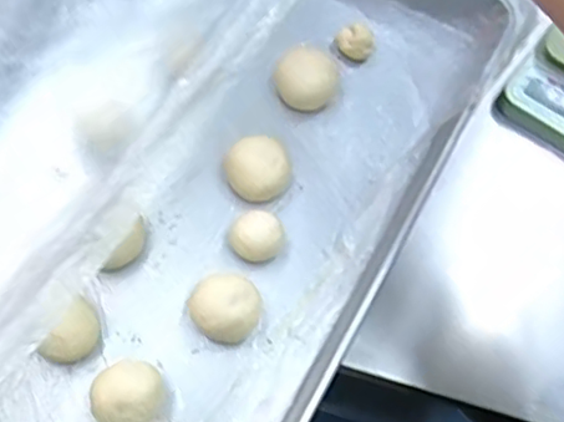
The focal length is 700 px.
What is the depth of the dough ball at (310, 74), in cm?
65.0
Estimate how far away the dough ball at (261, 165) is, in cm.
61.7
